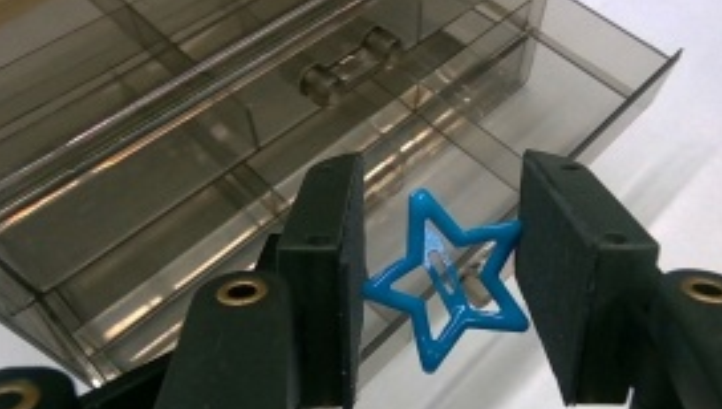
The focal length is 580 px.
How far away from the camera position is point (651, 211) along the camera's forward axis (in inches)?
9.81

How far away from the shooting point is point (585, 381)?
0.083m

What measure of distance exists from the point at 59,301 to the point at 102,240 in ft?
0.070

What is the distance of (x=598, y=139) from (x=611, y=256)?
0.456 feet

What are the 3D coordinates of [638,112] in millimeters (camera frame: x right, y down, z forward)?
(112, -37, 226)

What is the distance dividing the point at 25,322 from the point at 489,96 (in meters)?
0.212

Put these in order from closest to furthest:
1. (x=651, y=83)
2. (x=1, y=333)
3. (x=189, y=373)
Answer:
(x=189, y=373) < (x=651, y=83) < (x=1, y=333)

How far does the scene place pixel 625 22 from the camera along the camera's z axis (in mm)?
324

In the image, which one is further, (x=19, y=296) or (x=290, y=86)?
(x=290, y=86)

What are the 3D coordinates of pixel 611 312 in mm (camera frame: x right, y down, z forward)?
(35, 15, 78)

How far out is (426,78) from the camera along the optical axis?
9.19 inches

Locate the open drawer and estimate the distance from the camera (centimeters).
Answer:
(465, 131), 27.7 centimeters

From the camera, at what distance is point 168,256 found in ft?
0.618

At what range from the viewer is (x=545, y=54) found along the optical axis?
25.7 centimetres

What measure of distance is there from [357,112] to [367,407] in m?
0.109

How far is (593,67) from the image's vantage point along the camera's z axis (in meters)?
0.243

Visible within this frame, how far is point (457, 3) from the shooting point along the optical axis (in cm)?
21.2

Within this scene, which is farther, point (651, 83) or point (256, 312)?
point (651, 83)

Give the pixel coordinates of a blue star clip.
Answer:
(444, 288)
